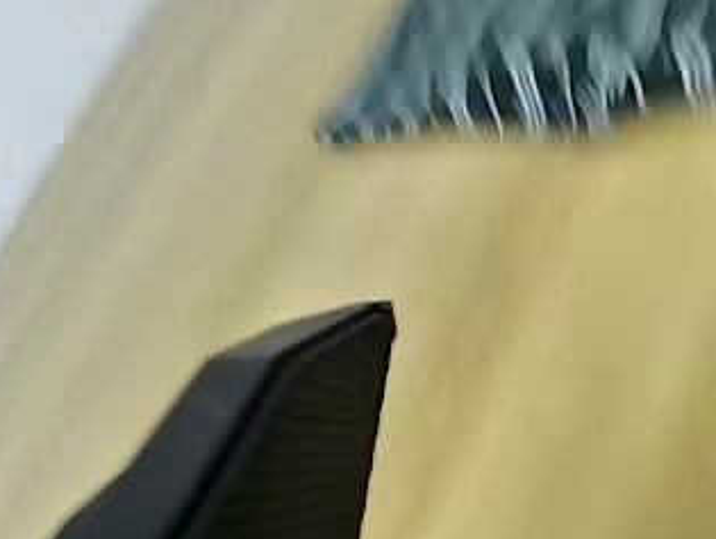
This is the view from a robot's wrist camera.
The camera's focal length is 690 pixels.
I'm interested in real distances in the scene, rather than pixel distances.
The distance of pixel 185,487 from pixel 394,123 is about 26 cm.
Behind pixel 185,487, at a greater camera distance, sits pixel 394,123, by 24 cm.
A string stretched from pixel 35,87 to pixel 405,28 would measure 46 cm.
Pixel 35,87 lies at roughly 69 cm from the camera.
Relative to pixel 476,44, pixel 405,28 is further back by 5 cm.
Pixel 512,506 and pixel 117,23 differ in depth, and the closer of them is pixel 512,506.
From pixel 117,23 to pixel 476,44 it is 51 cm.
